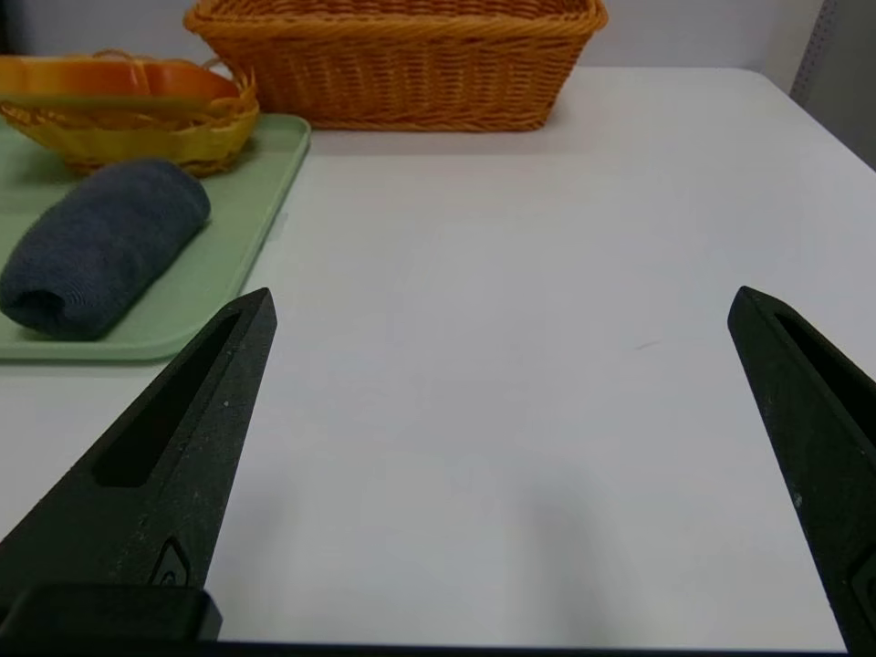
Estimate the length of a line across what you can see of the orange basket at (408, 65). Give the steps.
Real span ≈ 24.6 cm
Opposite edges: (224, 66), (574, 66)
Span in pixels = 574 − 224 = 350 px
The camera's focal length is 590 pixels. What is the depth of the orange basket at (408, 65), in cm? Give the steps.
Depth = focal length × real span / span in pixels = 590 × 24.6 / 350 = 41.5 cm
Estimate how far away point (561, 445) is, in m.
0.228
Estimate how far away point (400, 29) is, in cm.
38.2
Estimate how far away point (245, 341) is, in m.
0.101
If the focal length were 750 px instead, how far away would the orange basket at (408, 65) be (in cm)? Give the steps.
Depth = focal length × real span / span in pixels = 750 × 24.6 / 350 = 52.7 cm
